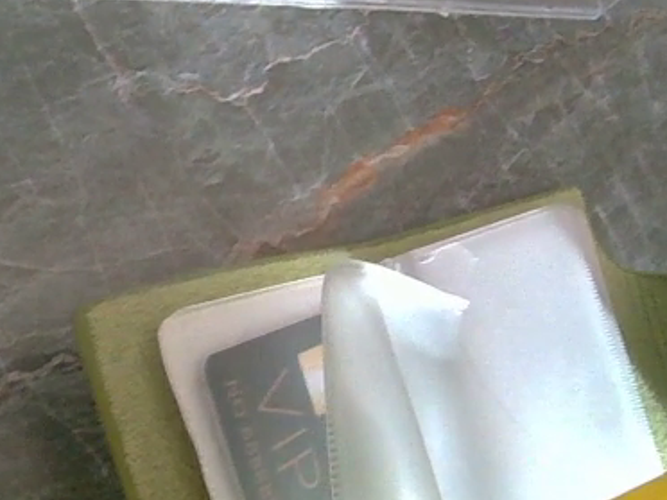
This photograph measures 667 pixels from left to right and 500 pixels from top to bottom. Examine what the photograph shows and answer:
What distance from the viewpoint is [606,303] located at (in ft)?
0.62

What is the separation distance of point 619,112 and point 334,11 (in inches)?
3.95

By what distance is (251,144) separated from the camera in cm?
15.3

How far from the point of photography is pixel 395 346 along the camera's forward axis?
145 millimetres

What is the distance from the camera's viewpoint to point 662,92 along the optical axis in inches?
9.49

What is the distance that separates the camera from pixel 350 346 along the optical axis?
13.0 centimetres

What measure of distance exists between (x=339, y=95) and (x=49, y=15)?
0.219 feet

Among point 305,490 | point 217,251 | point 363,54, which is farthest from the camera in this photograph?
point 363,54

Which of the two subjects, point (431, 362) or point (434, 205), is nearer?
point (431, 362)

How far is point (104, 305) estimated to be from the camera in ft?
0.35

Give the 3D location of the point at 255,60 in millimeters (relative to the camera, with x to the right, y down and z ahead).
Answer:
(-17, -42, 158)

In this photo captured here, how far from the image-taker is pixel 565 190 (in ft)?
0.65

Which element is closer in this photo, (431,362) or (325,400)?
(325,400)

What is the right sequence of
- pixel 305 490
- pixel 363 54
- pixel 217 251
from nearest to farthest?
pixel 305 490, pixel 217 251, pixel 363 54

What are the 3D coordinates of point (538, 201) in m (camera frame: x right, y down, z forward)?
(0.051, -0.012, 0.190)

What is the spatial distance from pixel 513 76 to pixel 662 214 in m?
0.07

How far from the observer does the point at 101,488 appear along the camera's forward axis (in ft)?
0.39

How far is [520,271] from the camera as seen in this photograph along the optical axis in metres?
0.18

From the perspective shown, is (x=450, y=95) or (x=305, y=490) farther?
(x=450, y=95)

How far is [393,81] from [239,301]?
0.08 m

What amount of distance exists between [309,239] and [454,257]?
35 mm

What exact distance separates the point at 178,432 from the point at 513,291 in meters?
0.10

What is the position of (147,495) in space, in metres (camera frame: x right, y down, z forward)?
(-0.027, 0.036, 0.099)
